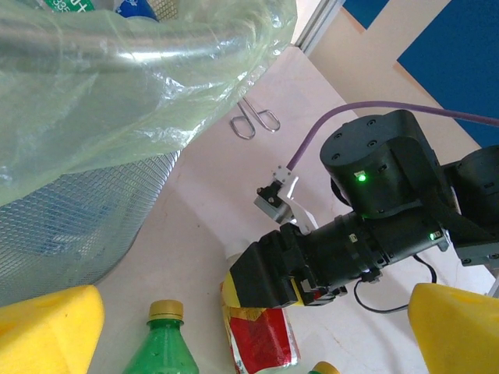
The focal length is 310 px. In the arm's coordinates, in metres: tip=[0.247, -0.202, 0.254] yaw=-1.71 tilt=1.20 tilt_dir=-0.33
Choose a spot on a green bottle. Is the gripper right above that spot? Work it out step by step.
Green bottle: at (164, 354)
Going straight down, the gripper lands: below the picture
Gap right in the picture ≈ 0.011 m
Gap up in the picture ≈ 0.020 m
Picture right, in the arm's axes = (cos(yaw), sin(yaw)) = (cos(-1.71), sin(-1.71)) = (-0.139, -0.990)
Picture up, in the arm's axes = (-sin(yaw), cos(yaw)) = (0.990, -0.139)
Move = gap right * picture right + gap up * picture up = 0.011 * (-0.139, -0.990) + 0.020 * (0.990, -0.139) = (0.018, -0.014) m
Target = tip + move = (0.247, -0.202) + (0.018, -0.014) = (0.265, -0.216) m
Distance to move = sqrt(0.018^2 + (-0.014)^2) = 0.023 m
Lined up (within 0.02 m)? 0.023 >= 0.02, so no
